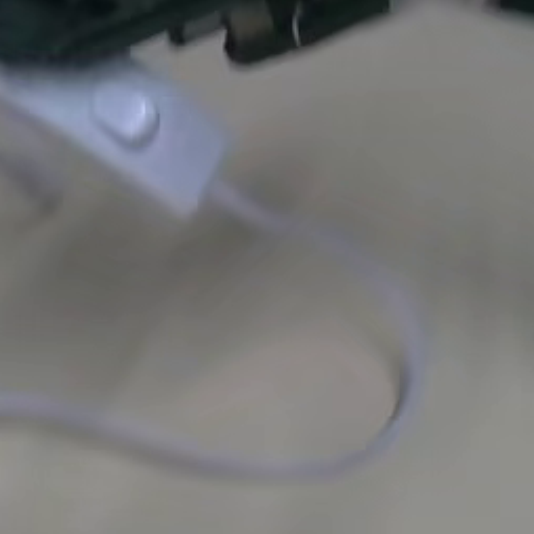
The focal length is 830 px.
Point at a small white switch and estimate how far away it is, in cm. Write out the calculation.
Pixel: (125, 112)
Opposite edges: (98, 86), (152, 139)
Size in the image = √((152 − 98)² + (139 − 86)²) = 76 px
Real size ≈ 1.7 cm
Depth = focal length × real size ÷ size in the image = 830 × 1.7 ÷ 76 = 18.6 cm
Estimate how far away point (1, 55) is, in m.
0.171
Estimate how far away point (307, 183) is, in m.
0.376
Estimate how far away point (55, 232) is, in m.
0.328
